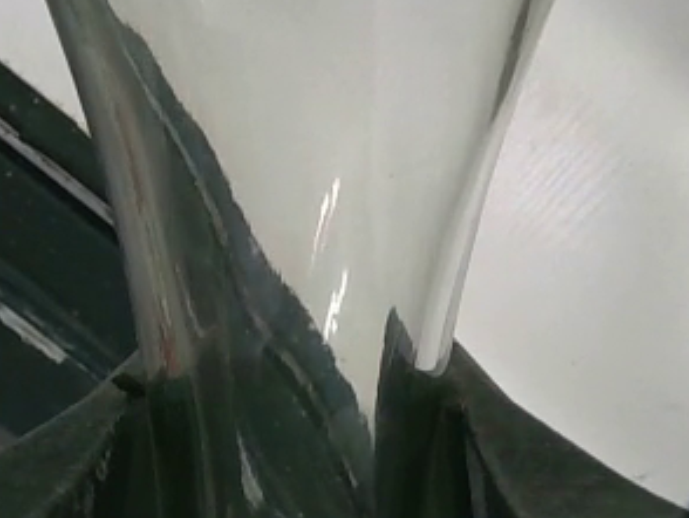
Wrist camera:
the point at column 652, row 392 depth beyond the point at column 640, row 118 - 5 cm.
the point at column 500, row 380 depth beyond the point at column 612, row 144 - 5 cm.
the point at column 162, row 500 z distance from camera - 11 cm.
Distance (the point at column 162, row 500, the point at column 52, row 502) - 3 cm.
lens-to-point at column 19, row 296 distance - 40 cm.
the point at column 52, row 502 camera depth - 8 cm.
